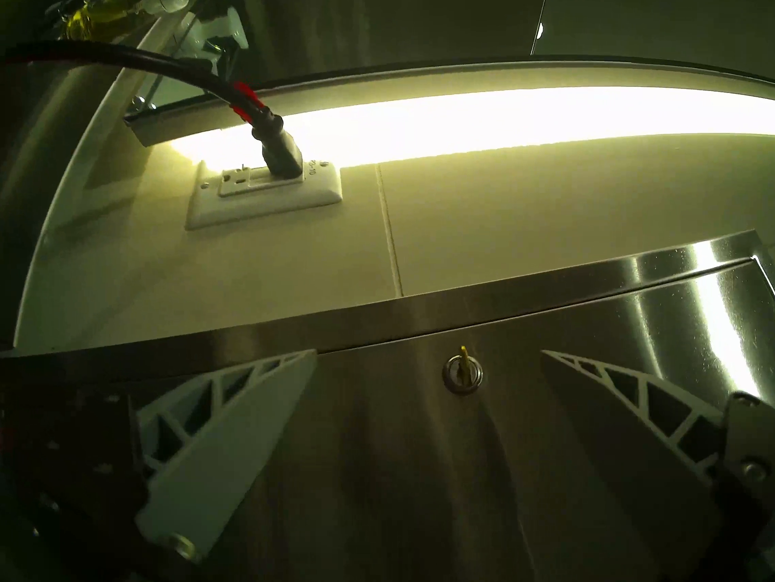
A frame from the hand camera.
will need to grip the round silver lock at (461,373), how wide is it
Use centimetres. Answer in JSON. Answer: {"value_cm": 2.3}
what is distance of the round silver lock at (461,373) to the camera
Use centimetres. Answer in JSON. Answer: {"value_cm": 18.2}
